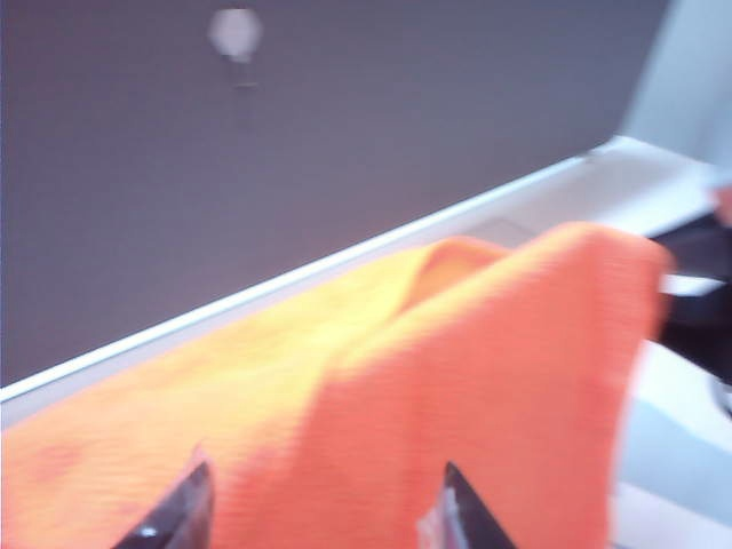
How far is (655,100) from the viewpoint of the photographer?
115.6 cm

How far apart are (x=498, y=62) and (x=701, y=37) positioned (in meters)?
0.737

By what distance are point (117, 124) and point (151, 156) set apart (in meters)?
0.032

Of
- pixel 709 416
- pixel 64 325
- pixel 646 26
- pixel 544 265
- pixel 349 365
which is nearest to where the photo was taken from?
pixel 349 365

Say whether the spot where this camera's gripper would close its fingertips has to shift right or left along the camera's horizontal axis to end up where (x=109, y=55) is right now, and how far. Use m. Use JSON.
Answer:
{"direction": "left", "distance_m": 0.153}

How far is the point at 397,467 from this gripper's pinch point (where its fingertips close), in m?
0.069

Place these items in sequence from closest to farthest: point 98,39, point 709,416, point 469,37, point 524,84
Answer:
point 98,39
point 709,416
point 469,37
point 524,84

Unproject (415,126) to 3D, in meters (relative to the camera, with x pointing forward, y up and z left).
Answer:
(0.542, 0.156, -0.042)

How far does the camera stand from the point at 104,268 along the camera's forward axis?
1.265 ft

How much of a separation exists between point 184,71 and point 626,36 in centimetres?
67.2

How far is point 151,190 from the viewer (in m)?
0.379

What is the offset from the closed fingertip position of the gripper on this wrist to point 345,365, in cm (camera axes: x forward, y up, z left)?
(5.7, 1.2, -0.1)

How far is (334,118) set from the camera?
46.3 cm

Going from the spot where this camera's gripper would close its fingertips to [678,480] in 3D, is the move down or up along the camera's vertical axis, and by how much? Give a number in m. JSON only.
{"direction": "down", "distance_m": 0.115}

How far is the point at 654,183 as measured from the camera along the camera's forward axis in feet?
2.797

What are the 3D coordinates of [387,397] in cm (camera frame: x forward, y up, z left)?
(15.7, -3.7, -0.3)

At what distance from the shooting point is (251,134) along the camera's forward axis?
0.412 meters

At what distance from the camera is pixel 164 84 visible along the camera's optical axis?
34.8 cm

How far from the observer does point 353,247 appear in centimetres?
57.6

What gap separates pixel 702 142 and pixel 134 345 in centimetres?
117.3

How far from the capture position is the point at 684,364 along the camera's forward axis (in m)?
0.495

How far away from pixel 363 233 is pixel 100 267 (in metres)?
0.271

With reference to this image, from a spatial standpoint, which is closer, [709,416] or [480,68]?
[709,416]

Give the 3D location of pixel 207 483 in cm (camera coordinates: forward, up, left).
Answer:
(9.2, -3.6, 3.0)

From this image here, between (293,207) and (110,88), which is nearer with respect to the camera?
(110,88)

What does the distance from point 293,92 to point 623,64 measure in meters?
0.611

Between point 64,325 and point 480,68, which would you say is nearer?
point 64,325
